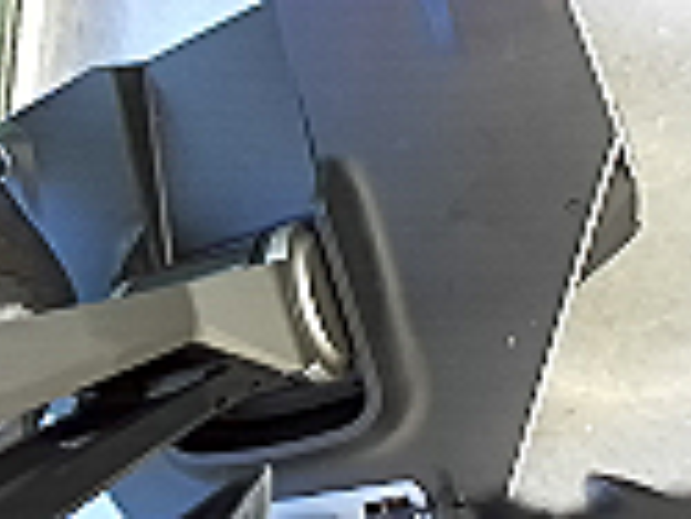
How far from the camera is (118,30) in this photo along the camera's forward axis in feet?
2.875

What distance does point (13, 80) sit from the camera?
966mm

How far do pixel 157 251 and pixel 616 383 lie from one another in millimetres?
560

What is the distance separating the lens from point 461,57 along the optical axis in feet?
1.269

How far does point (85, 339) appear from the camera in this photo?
7.82 inches

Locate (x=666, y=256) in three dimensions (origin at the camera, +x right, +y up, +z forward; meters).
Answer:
(0.384, 0.003, 0.589)

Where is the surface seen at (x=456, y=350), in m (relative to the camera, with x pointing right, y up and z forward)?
(0.084, -0.069, 0.376)

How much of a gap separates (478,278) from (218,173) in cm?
27.7

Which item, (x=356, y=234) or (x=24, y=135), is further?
(x=24, y=135)

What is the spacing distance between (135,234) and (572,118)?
15.89 inches

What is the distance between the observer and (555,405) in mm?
633

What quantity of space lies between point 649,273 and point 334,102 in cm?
44.3

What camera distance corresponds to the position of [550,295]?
0.353 metres

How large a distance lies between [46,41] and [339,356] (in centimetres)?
94.0

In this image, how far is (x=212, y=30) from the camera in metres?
0.518

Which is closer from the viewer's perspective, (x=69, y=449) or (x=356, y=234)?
(x=69, y=449)

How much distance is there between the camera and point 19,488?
17.4 cm

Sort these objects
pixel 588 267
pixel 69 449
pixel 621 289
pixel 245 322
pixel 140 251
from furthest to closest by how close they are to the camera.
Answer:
pixel 621 289
pixel 140 251
pixel 588 267
pixel 245 322
pixel 69 449

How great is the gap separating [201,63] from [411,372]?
0.377 metres

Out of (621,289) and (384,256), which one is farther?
(621,289)

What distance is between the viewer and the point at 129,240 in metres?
0.497

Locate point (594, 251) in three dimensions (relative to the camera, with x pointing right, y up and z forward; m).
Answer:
(0.185, 0.006, 0.367)

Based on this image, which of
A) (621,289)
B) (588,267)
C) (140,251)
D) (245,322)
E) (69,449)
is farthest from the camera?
(621,289)
